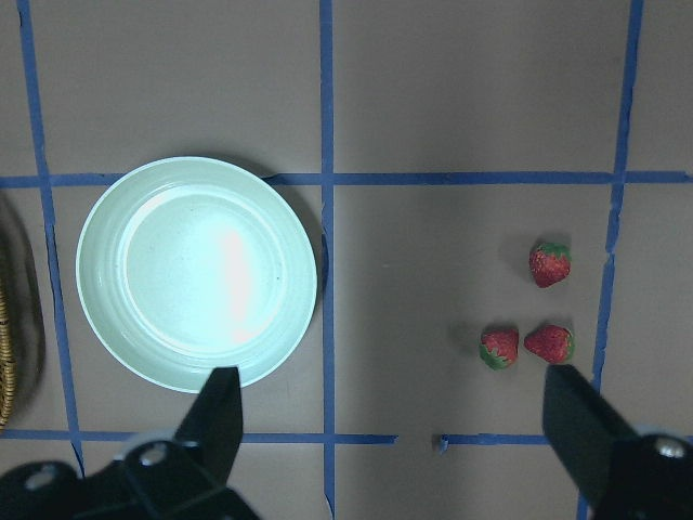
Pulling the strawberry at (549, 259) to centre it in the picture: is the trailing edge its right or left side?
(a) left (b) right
b
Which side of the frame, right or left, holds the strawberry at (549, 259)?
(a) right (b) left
a
